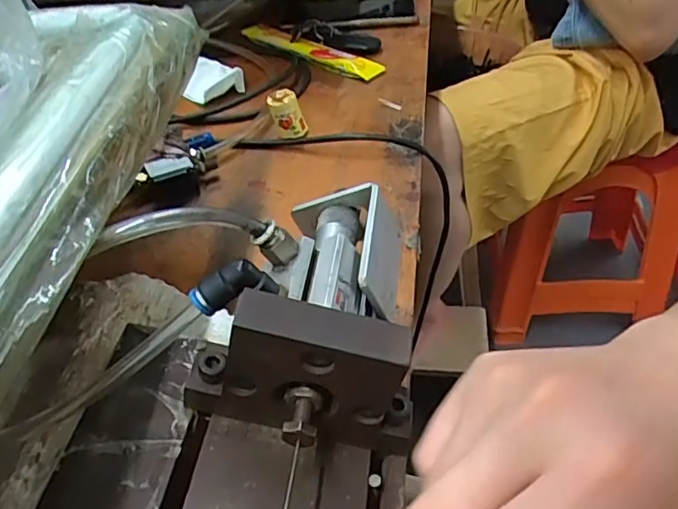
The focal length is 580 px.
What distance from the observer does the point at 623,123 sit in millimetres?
759

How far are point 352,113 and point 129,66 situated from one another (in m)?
0.27

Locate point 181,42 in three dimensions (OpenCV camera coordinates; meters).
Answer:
(-0.094, -0.127, 0.346)

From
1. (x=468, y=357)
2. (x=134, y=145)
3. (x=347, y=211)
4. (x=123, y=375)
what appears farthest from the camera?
(x=468, y=357)

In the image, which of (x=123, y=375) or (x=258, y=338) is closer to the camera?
(x=258, y=338)

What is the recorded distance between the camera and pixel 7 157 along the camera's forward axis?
227mm

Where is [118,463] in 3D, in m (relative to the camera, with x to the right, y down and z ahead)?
(-0.092, 0.088, 0.242)

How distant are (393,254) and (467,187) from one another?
1.532 feet

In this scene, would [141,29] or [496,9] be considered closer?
[141,29]

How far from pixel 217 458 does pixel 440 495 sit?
0.432 feet

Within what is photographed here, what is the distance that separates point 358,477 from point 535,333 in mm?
1013

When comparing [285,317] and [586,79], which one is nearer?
[285,317]

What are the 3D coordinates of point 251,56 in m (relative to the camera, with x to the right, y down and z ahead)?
(-0.098, -0.222, 0.647)

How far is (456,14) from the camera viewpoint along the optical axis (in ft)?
3.67

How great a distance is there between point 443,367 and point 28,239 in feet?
2.79

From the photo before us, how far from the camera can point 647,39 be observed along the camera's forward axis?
2.356 ft

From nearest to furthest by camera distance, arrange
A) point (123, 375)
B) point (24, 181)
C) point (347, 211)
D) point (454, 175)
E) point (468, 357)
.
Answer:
1. point (24, 181)
2. point (123, 375)
3. point (347, 211)
4. point (454, 175)
5. point (468, 357)

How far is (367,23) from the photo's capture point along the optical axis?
681mm

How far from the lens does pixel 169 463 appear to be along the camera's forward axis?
0.25m

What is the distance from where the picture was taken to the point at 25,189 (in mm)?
219

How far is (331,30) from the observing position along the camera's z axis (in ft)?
2.26

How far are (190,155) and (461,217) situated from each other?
435 millimetres

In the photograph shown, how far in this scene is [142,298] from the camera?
0.32 metres
